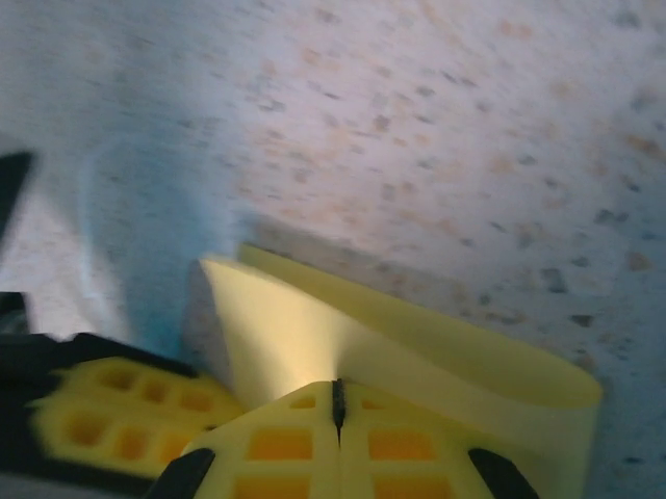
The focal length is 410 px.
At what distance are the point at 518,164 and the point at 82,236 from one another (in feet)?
0.62

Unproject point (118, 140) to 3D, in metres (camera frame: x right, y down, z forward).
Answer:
(-0.082, -0.043, 0.154)

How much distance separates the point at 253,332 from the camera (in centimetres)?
11.7

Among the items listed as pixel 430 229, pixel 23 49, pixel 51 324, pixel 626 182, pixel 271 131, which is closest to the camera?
pixel 626 182

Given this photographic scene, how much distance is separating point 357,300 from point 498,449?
41mm

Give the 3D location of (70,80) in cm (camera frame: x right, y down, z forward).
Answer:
(-11.2, -7.4, 17.1)

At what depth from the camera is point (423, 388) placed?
3.11 inches

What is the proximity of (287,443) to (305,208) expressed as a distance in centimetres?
5.4

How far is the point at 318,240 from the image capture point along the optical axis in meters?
0.10

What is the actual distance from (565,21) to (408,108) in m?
0.03

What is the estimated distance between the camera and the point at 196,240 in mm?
132

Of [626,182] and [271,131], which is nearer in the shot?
[626,182]

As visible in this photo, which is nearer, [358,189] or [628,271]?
[628,271]

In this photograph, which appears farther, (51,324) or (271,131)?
(51,324)

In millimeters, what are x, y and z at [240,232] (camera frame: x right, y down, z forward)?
(-27, -6, 117)

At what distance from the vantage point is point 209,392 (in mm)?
129

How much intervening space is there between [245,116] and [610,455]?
0.354 feet

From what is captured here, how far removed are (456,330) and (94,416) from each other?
9.1 cm

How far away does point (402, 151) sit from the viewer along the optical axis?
0.08 m

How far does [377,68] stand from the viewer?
0.272ft

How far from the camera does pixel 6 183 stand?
9.5 cm

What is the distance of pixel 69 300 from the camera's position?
21.1cm

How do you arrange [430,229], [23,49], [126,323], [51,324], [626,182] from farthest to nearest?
1. [51,324]
2. [23,49]
3. [126,323]
4. [430,229]
5. [626,182]
